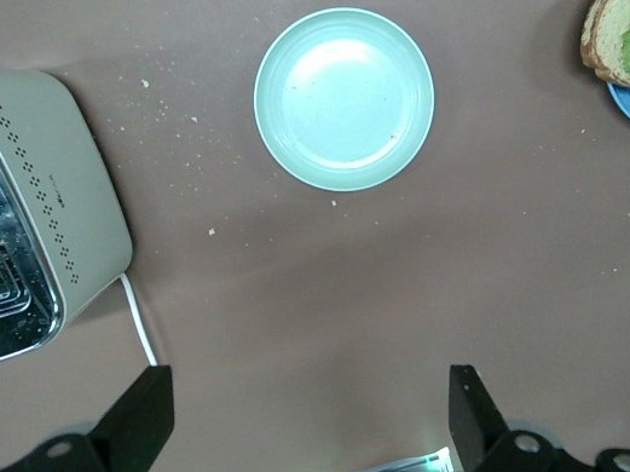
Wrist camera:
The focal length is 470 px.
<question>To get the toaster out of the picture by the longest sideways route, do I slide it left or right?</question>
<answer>Right.</answer>
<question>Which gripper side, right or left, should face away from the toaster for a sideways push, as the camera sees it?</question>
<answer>Right.</answer>
